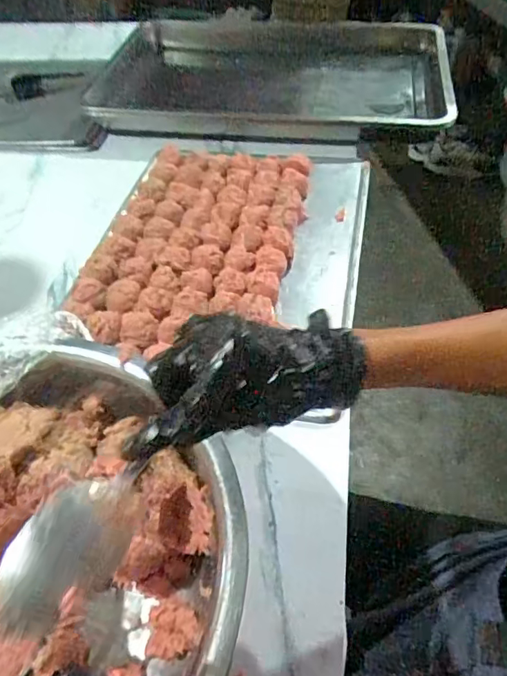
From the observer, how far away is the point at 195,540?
37.5cm

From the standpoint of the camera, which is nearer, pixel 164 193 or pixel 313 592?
pixel 313 592

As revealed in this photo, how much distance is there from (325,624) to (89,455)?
0.694 feet

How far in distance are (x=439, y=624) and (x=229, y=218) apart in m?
0.484

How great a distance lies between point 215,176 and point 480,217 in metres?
0.923

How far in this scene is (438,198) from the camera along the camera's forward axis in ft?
4.334

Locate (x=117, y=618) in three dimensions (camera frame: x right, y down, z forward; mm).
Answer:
(-102, 210, 393)

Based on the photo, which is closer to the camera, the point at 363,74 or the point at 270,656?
the point at 270,656

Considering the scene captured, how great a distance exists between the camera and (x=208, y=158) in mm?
761

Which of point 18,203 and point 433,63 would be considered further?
point 433,63

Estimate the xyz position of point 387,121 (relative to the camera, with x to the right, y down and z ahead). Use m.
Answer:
(0.196, -0.316, 0.769)

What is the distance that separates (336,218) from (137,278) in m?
0.269

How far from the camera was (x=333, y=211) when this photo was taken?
0.700 m

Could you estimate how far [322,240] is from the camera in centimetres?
66.5

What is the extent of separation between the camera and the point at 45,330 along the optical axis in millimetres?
432

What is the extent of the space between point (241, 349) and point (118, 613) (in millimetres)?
245

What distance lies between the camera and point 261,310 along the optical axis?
54.1 centimetres

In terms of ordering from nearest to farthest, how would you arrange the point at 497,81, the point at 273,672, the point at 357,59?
the point at 273,672 < the point at 357,59 < the point at 497,81

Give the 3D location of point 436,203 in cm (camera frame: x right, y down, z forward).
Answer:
(46.8, -34.3, 134.1)

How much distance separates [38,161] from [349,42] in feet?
1.887

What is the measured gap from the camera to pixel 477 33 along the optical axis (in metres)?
1.420

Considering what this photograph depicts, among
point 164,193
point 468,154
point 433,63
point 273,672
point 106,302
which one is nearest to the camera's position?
point 273,672

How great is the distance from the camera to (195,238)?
640 mm
